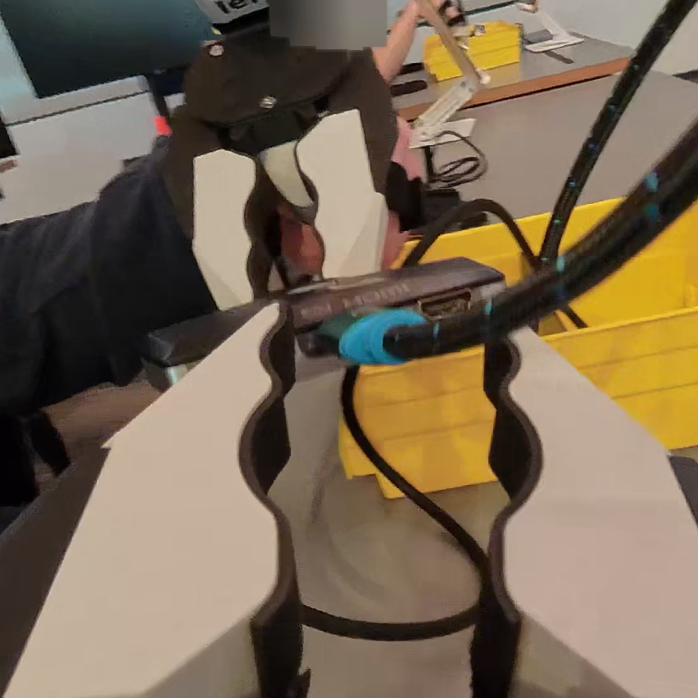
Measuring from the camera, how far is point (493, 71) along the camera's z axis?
79.62 inches

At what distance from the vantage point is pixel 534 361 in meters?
0.112

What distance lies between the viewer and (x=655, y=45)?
160 millimetres

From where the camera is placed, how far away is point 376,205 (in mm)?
242

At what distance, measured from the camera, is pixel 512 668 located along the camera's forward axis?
7.1 centimetres

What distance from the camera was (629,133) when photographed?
1143mm

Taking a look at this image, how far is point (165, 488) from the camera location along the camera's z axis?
8.7 centimetres
